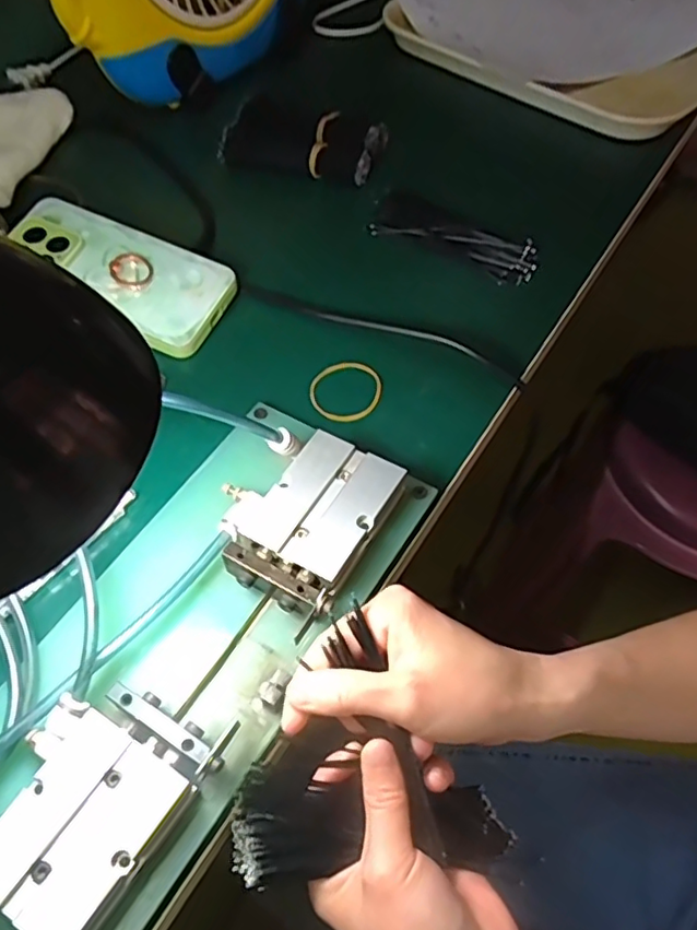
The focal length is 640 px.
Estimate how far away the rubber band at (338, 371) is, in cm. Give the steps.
Opposite edges: (308, 391), (383, 391)
True span ≈ 4.6 cm
Apparent span = 383 - 308 = 75 px
Depth = focal length × true span / apparent span = 640 × 4.6 / 75 = 39.3 cm
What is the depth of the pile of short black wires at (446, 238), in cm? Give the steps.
Opposite edges: (375, 208), (538, 268)
True span ≈ 12.4 cm
Apparent span = √((538 - 375)² + (268 - 208)²) = 174 px
Depth = focal length × true span / apparent span = 640 × 12.4 / 174 = 45.6 cm
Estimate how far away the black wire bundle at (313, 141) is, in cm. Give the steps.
Opposite edges: (223, 130), (381, 156)
True span ≈ 12.6 cm
Apparent span = √((381 - 223)² + (156 - 130)²) = 160 px
Depth = focal length × true span / apparent span = 640 × 12.6 / 160 = 50.4 cm
